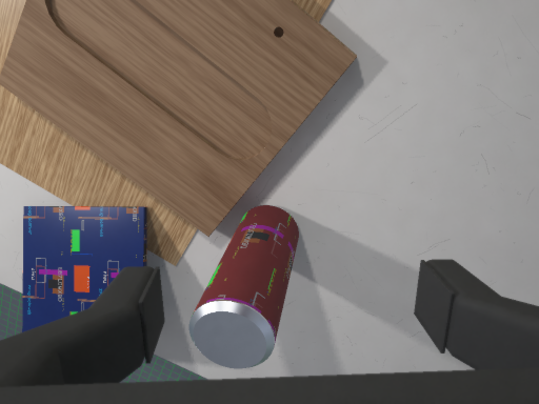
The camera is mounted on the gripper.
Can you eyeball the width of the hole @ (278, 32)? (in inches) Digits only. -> 0.3
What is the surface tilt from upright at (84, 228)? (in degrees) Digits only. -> 64
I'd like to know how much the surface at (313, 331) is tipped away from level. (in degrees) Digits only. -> 0
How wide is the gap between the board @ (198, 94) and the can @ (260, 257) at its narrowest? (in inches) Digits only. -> 0.5
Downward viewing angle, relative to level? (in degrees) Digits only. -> 62
